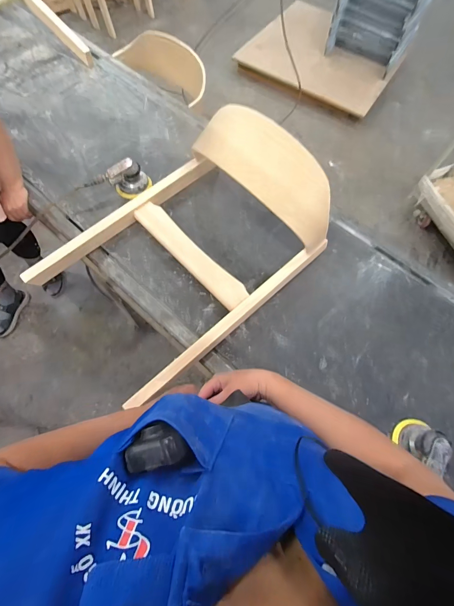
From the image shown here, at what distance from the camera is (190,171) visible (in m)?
0.98

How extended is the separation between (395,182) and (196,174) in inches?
69.38

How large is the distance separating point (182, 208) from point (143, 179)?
160mm

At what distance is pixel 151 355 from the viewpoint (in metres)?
1.47

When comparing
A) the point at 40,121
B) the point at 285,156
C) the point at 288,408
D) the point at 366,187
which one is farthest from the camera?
the point at 366,187

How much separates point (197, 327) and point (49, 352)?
3.628 feet

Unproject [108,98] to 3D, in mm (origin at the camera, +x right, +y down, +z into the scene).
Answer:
(-468, -806, 1171)

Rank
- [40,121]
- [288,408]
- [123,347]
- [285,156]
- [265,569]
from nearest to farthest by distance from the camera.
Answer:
[265,569] < [288,408] < [285,156] < [40,121] < [123,347]

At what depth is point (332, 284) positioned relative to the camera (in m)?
0.90

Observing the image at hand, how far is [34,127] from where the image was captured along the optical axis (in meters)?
1.10

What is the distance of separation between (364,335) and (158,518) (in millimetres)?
778

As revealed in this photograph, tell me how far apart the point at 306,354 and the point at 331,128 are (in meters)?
1.92

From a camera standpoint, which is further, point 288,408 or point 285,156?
point 285,156

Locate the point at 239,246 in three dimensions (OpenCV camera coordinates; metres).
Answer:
(0.041, -0.182, 0.950)

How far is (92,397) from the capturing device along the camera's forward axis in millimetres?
1451

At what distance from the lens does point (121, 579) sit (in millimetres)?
144

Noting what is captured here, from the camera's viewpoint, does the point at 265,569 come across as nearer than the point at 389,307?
Yes

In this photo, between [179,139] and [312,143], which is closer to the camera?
[179,139]

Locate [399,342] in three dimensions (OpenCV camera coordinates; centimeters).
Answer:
(48.9, 11.1, 83.9)

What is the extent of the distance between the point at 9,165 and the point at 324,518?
1.18m

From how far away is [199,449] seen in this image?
246mm

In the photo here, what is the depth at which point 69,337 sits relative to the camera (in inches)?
62.08

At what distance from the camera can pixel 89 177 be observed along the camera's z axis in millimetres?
1030
